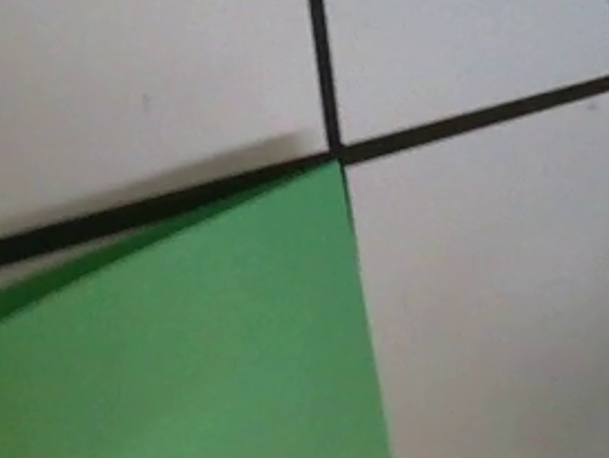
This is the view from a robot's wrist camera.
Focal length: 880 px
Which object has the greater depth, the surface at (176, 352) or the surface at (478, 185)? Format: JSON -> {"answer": "surface at (478, 185)"}
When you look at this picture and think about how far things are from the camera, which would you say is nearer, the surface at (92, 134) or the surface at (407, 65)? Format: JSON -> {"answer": "surface at (92, 134)"}
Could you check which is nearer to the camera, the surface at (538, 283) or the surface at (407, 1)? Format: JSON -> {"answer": "surface at (407, 1)"}
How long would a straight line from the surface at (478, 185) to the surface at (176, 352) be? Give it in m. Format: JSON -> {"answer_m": 0.080}
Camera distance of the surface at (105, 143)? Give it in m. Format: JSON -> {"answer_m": 0.120}
